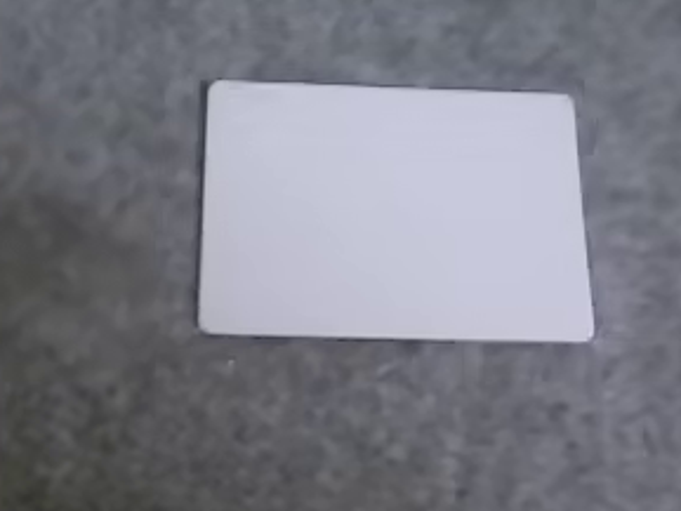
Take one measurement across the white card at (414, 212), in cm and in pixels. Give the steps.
True size ≈ 13.1 cm
Edge pixels: (204, 207), (581, 217)
Size in the image = sqrt((581 - 204)^2 + (217 - 207)^2) = 377 px
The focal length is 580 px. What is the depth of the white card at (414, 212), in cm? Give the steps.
Depth = focal length * true size / size in the image = 580 * 13.1 / 377 = 20.2 cm
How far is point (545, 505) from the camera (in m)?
0.19
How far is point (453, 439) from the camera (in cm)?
19.0
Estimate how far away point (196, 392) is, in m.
0.19
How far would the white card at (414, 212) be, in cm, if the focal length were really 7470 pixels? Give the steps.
Depth = focal length * true size / size in the image = 7470 * 13.1 / 377 = 259.6 cm
